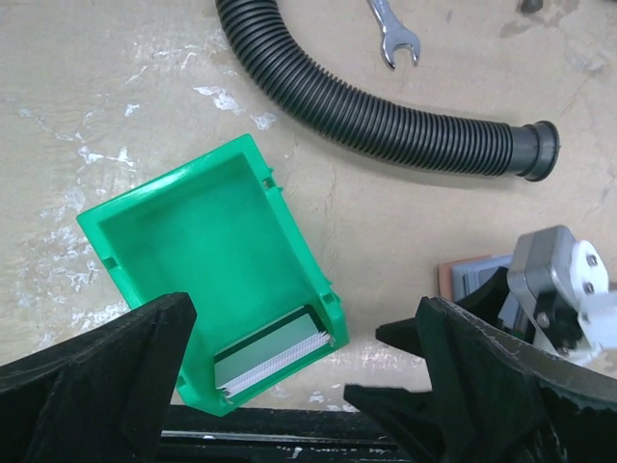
How far does the camera sit from the spot at pixel (x=1, y=347) in inches? 13.0 in
closer one? the spot at pixel (x=298, y=240) / the spot at pixel (x=405, y=312) the spot at pixel (x=298, y=240)
the camera and the spot at pixel (x=596, y=212) more than 30 in apart? Return a boolean. false
the spot at pixel (x=466, y=355) or the spot at pixel (x=54, y=114) nearer to camera the spot at pixel (x=466, y=355)
In three-dimensional space, how far apart are the spot at pixel (x=54, y=114) and the spot at pixel (x=298, y=240) in inches? 8.6 in
At what distance from the camera does the spot at pixel (x=1, y=413) appear in inches? 2.5 in
Not the pixel distance, the real one: how far is the spot at pixel (x=1, y=347) from the spot at pixel (x=466, y=355) in inches? 14.5 in
